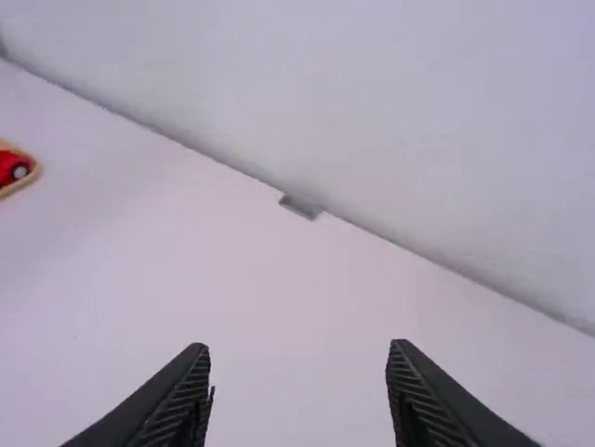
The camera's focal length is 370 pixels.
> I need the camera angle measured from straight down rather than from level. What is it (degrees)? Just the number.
44
